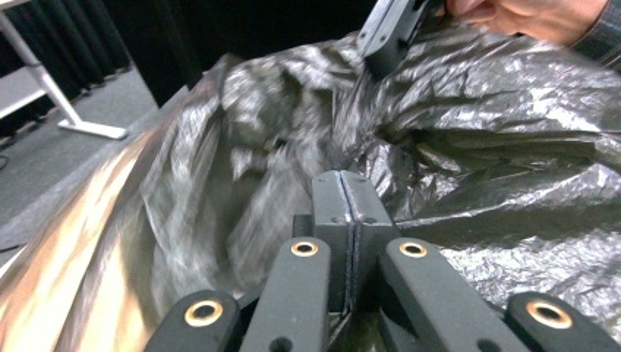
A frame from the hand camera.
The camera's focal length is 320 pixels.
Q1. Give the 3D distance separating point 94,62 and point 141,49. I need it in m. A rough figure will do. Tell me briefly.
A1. Straight-line distance, point 94,62 to point 141,49: 1.1 m.

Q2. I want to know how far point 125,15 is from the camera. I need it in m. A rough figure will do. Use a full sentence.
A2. The image puts point 125,15 at a depth of 1.3 m.

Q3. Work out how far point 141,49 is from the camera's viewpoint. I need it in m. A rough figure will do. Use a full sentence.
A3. From the viewpoint of this photo, point 141,49 is 1.4 m away.

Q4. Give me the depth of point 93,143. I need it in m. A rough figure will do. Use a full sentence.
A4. Point 93,143 is at a depth of 1.7 m.

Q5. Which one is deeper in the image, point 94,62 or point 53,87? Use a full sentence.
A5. Comparing point 53,87 with point 94,62, the object at greater depth is point 94,62.

